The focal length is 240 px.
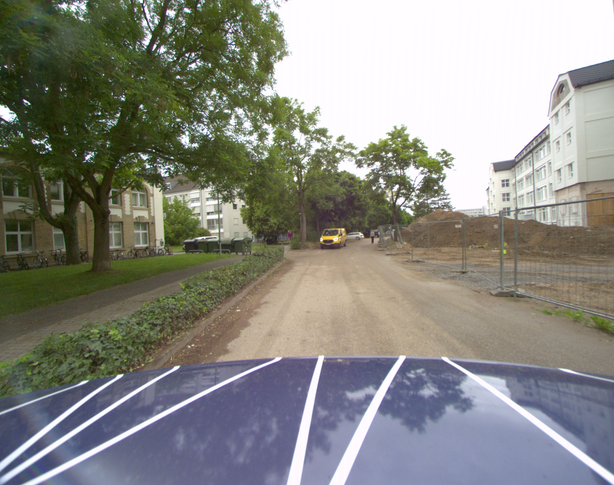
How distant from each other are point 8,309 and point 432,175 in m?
22.1

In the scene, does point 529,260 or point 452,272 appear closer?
point 452,272

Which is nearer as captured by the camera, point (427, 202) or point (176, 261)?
point (176, 261)

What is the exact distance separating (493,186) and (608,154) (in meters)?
49.4

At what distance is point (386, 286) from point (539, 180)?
60.4 meters

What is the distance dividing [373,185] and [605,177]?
88.0ft

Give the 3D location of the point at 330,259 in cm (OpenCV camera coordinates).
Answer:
(157, 108, 1543)

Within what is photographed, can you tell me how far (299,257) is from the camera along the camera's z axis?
1806 centimetres

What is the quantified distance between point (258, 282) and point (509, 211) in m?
85.8

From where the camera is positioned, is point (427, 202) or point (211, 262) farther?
point (427, 202)

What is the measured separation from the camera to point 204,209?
53.9m

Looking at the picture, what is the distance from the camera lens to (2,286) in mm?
9171

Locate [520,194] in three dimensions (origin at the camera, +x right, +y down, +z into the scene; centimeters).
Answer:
(5426, -1206, 5739)

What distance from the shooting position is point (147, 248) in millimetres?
22757

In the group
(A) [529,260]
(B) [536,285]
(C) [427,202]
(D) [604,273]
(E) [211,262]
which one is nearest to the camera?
(B) [536,285]

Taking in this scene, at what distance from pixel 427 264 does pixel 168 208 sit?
41.5 m

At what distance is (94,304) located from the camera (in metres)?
6.27

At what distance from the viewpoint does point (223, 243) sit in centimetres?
2030

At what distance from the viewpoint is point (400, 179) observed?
802 inches

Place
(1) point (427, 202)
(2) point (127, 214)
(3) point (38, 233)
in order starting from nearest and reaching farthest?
(3) point (38, 233) < (2) point (127, 214) < (1) point (427, 202)

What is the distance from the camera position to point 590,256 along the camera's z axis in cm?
1062

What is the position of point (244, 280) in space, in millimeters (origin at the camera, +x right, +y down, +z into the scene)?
(-1745, 1064, 6917)

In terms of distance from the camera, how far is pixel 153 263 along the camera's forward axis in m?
15.2
